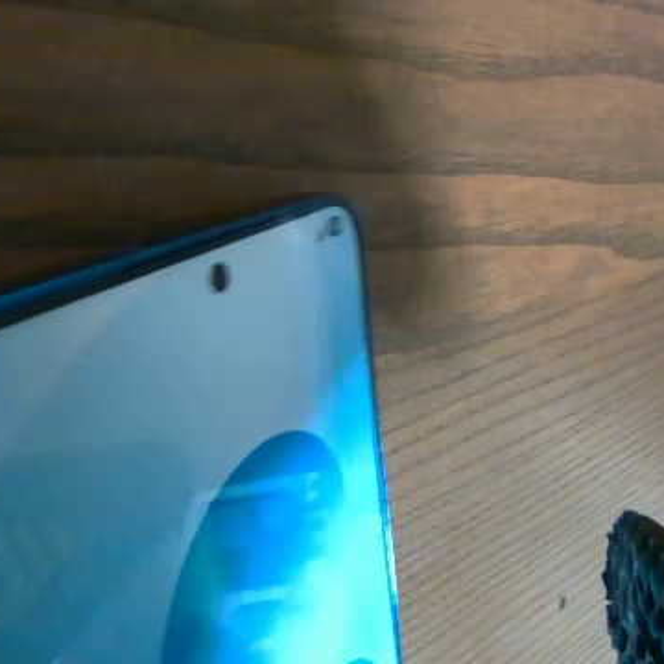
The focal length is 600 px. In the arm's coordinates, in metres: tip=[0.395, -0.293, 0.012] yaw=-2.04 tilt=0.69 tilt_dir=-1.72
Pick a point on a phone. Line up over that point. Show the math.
Phone: pixel (98, 436)
Spot straight below the gripper: (338, 508)
Gap right in the picture ≈ -0.037 m
Gap up in the picture ≈ 0.025 m
Picture right, in the arm's axes = (cos(yaw), sin(yaw)) = (cos(-2.04), sin(-2.04)) = (-0.452, -0.892)
Picture up, in the arm's axes = (-sin(yaw), cos(yaw)) = (0.892, -0.452)
Move = gap right × picture right + gap up × picture up = -0.037 × (-0.452, -0.892) + 0.025 × (0.892, -0.452) = (0.039, 0.022) m
Target = tip + move = (0.395, -0.293) + (0.039, 0.022) = (0.434, -0.271) m
Distance to move = √(0.039² + 0.022²) = 0.045 m
Already lined up (within 0.02 m)? 0.045 ≥ 0.02, so no
